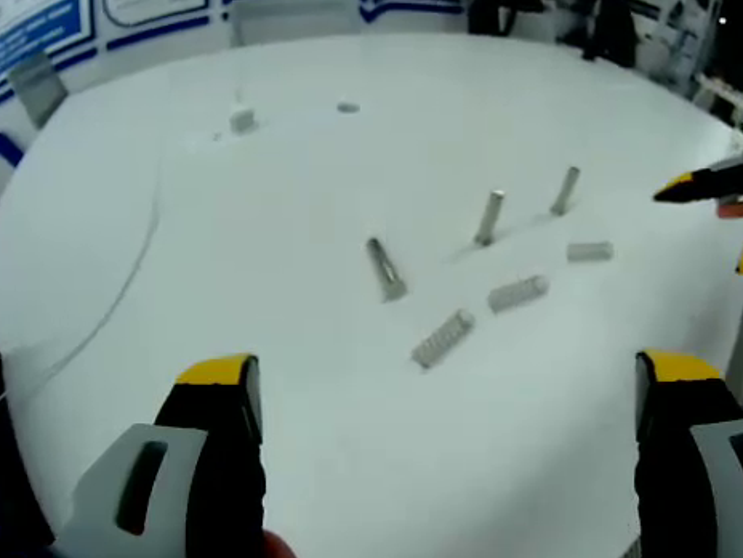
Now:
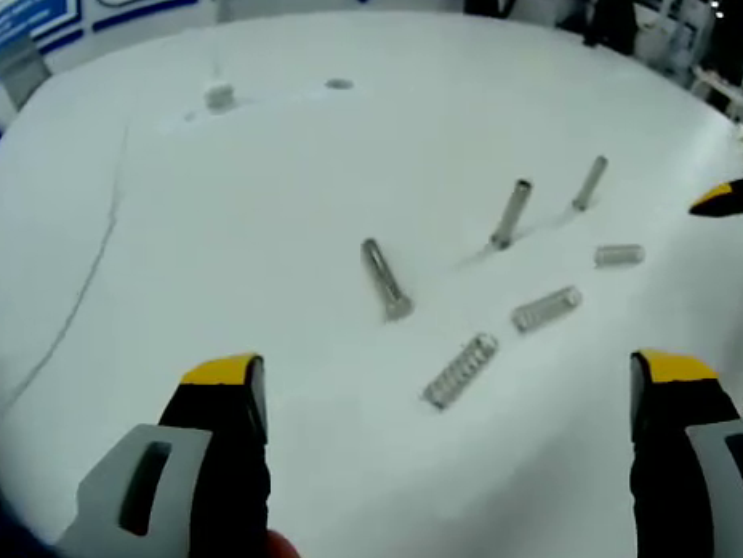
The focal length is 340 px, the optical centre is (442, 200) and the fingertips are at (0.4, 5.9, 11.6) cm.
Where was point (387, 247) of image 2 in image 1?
[387, 244]
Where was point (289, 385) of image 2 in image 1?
[297, 362]
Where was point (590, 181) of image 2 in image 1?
[565, 189]
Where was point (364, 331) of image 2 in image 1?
[362, 311]
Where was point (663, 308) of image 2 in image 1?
[631, 296]
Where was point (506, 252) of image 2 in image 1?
[488, 249]
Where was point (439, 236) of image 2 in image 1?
[431, 236]
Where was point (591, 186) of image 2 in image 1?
[567, 193]
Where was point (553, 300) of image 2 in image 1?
[523, 286]
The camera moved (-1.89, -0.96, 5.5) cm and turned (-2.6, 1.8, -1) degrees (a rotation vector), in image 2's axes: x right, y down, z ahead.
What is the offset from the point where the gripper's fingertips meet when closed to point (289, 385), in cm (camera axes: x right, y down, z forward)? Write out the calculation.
Match in image 1: (297, 362)
Lens distortion: too large to triangulate
Estimated depth: about 15.0 cm
Right of the camera: about -8.3 cm
Down from the camera: about 10.0 cm
From the fingertips = (right, down, depth) - fingertips = (-8.3, 10.0, 15.0) - (0.4, 5.9, 11.6) = (-8.7, 4.1, 3.4) cm
Between the fingers? no
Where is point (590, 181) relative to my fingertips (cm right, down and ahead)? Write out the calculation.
Match in image 1: (565, 189)
Lens distortion: too large to triangulate
Estimated depth: about 30.4 cm
Right of the camera: about 14.1 cm
Down from the camera: about -1.7 cm
From the fingertips = (right, down, depth) - fingertips = (14.1, -1.7, 30.4) - (0.4, 5.9, 11.6) = (13.7, -7.6, 18.8) cm
Between the fingers? no
